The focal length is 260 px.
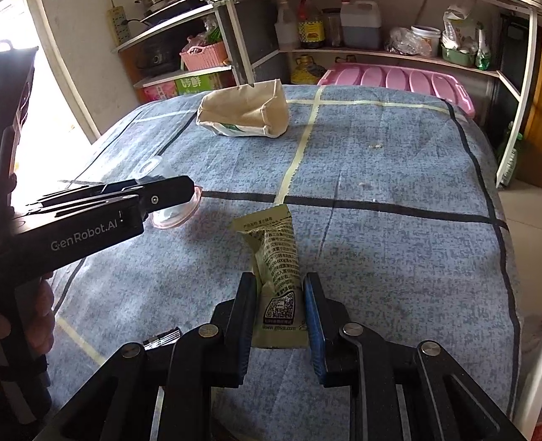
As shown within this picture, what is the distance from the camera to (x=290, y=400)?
0.100 m

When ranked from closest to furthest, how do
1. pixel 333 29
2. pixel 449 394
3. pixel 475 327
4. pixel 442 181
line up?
pixel 449 394 → pixel 475 327 → pixel 442 181 → pixel 333 29

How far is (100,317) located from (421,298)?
0.696 feet

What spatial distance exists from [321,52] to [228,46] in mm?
465

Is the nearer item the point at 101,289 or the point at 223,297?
the point at 223,297

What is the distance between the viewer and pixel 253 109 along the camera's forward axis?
0.806ft

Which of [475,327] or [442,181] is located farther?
[442,181]

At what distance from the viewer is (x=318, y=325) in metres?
0.082

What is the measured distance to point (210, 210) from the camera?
0.648ft

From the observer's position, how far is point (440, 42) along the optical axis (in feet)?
2.198

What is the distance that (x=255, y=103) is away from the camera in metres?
0.244

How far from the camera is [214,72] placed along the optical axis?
102.0 cm

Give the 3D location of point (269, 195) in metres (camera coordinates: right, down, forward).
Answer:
(-0.001, -0.018, 0.192)

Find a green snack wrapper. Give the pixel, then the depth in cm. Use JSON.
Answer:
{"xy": [275, 258], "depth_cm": 12.3}

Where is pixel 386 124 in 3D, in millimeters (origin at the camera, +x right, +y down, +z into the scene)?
(113, -94, 222)

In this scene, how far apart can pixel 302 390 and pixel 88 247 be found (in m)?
0.114

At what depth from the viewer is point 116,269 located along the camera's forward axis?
17.9 centimetres

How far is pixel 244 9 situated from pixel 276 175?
0.948m
